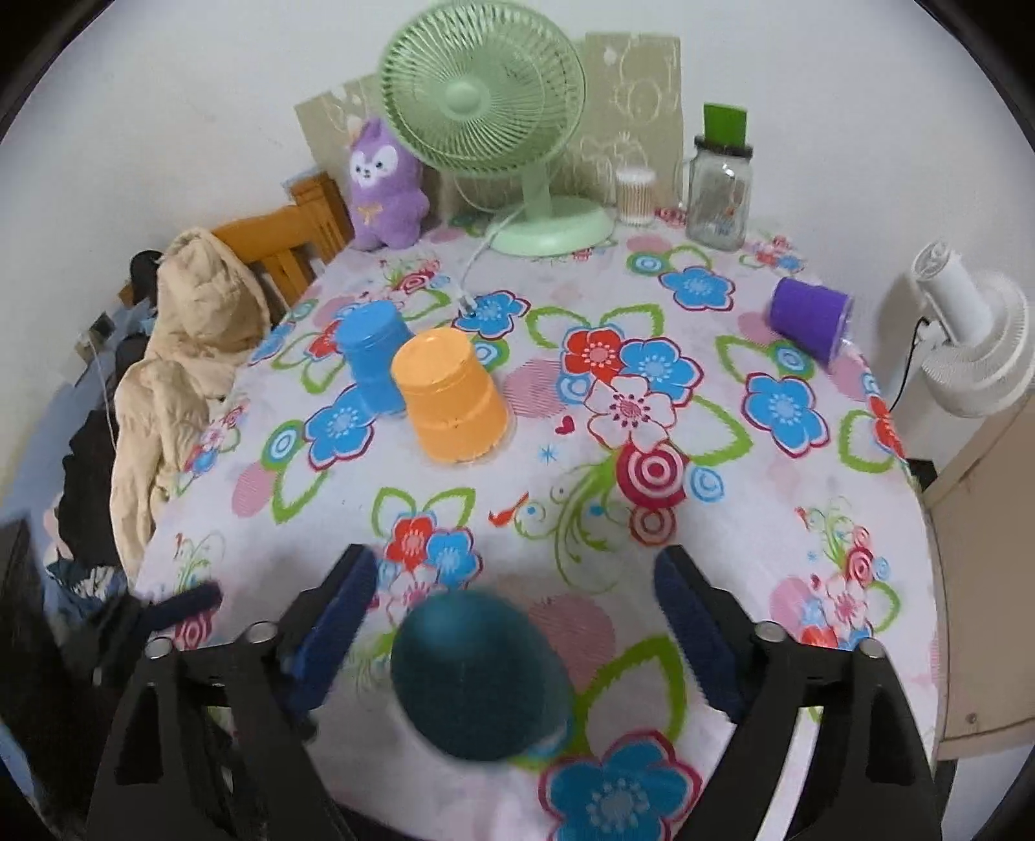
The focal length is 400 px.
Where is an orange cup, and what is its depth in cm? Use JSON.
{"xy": [454, 404], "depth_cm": 24.4}
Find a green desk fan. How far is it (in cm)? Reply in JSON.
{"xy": [458, 118], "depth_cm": 28.5}
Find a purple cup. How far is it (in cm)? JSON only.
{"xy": [806, 314], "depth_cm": 26.3}
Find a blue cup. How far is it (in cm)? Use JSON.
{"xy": [372, 334], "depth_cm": 26.5}
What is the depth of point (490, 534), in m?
0.249
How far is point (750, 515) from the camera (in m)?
0.222
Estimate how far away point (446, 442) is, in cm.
26.5
